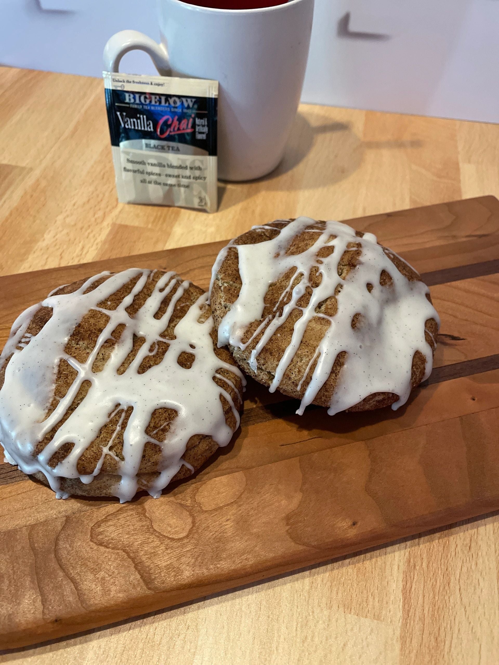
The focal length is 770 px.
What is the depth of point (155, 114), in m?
0.447
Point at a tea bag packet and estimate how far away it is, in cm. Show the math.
Pixel: (164, 139)
Edges: (143, 76), (185, 206)
Size in pixels = sqrt((185 - 143)^2 + (206 - 76)^2) = 137 px
Physical size ≈ 8.1 cm
Depth = focal length * physical size / size in pixels = 770 * 8.1 / 137 = 45.5 cm
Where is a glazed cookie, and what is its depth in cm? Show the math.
Pixel: (324, 314)
Edges: (216, 263), (432, 364)
Size in pixels = sqrt((432 - 216)^2 + (364 - 263)^2) = 238 px
Physical size ≈ 11.6 cm
Depth = focal length * physical size / size in pixels = 770 * 11.6 / 238 = 37.5 cm
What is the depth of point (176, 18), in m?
0.423
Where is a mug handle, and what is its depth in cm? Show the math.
Pixel: (132, 44)
Edges: (104, 47), (168, 54)
Size in pixels = sqrt((168 - 104)^2 + (54 - 47)^2) = 64 px
Physical size ≈ 3.6 cm
Depth = focal length * physical size / size in pixels = 770 * 3.6 / 64 = 43.3 cm
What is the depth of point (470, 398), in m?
0.395
